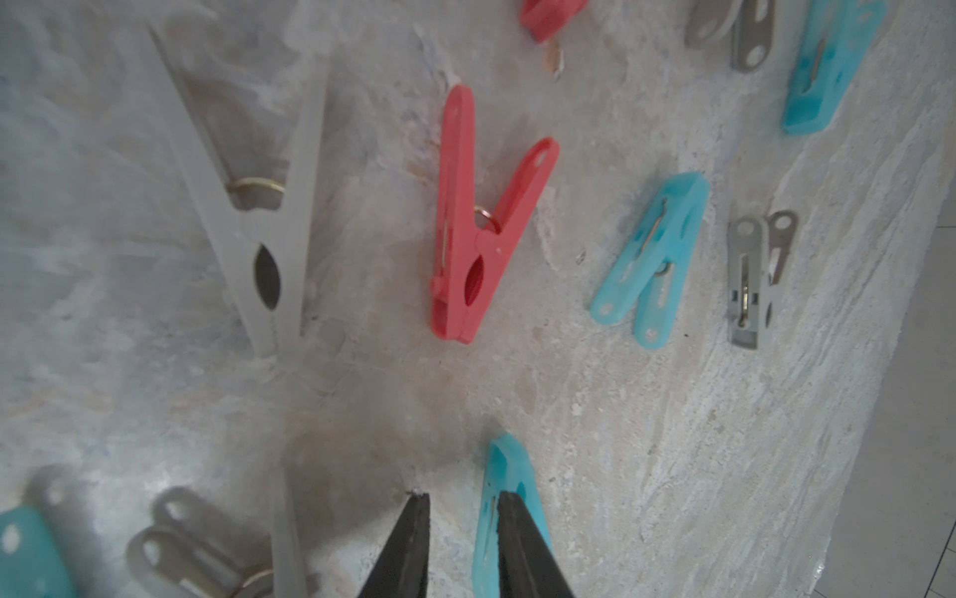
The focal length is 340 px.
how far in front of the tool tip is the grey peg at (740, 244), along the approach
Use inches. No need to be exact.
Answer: Around 3 in
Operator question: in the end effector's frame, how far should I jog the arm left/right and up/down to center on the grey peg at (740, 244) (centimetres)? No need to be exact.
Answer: Right by 11 cm, up by 5 cm
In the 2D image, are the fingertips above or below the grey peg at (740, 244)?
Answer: Below
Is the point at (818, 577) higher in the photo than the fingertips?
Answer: No
